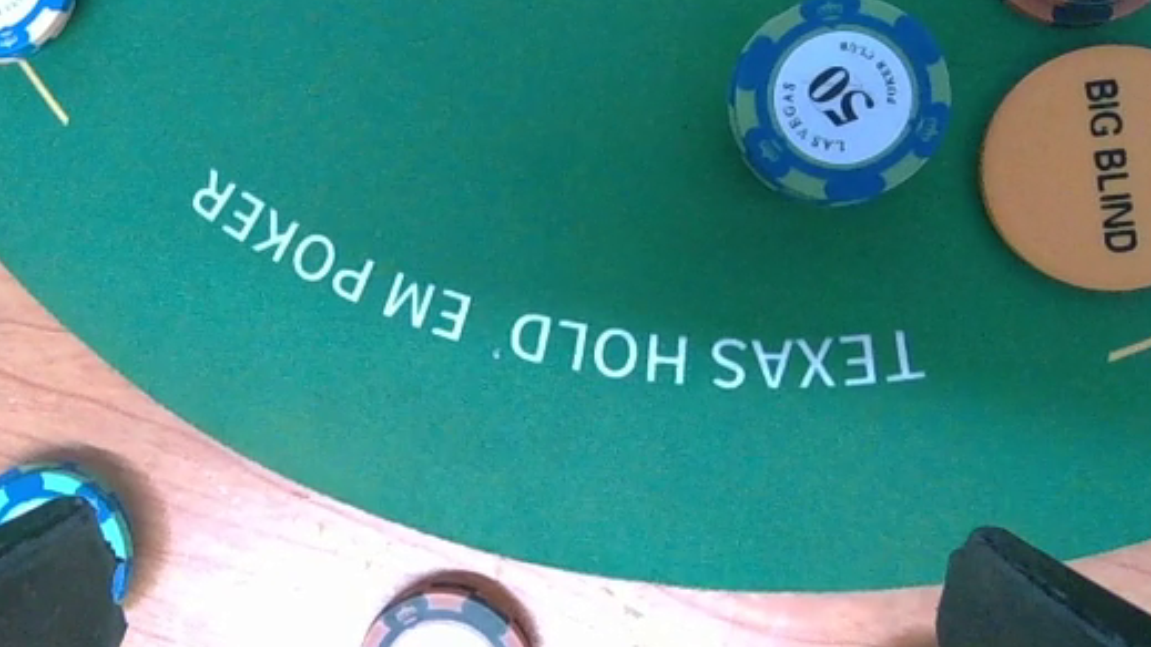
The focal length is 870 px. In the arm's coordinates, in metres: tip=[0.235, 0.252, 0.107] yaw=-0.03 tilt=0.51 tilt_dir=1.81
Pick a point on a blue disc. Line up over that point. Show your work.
Blue disc: at (841, 89)
Where the gripper would land: (600, 436)
Error right in the image ≈ 0.048 m
Error up in the image ≈ 0.069 m
Image right, in the arm's axes = (cos(yaw), sin(yaw)) = (cos(-0.03), sin(-0.03)) = (1.000, -0.030)
Image up, in the arm's axes = (-sin(yaw), cos(yaw)) = (0.030, 1.000)
Move = error right × image right + error up × image up = 0.048 × (1.000, -0.030) + 0.069 × (0.030, 1.000) = (0.050, 0.068) m
New position = tip + move = (0.235, 0.252) + (0.050, 0.068) = (0.285, 0.320) m
Distance to move = √(0.050² + 0.068²) = 0.084 m
Lined up to begin with (within 0.02 m)? 0.084 ≥ 0.02, so no
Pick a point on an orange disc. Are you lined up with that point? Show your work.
Orange disc: at (1107, 151)
Where the gripper would land: (600, 436)
Error right in the image ≈ 0.101 m
Error up in the image ≈ 0.059 m
Image right, in the arm's axes = (cos(yaw), sin(yaw)) = (cos(-0.03), sin(-0.03)) = (1.000, -0.030)
Image up, in the arm's axes = (-sin(yaw), cos(yaw)) = (0.030, 1.000)
Move = error right × image right + error up × image up = 0.101 × (1.000, -0.030) + 0.059 × (0.030, 1.000) = (0.103, 0.056) m
New position = tip + move = (0.235, 0.252) + (0.103, 0.056) = (0.338, 0.308) m
Distance to move = √(0.103² + 0.056²) = 0.117 m
Lined up (within 0.02 m)? 0.117 ≥ 0.02, so no
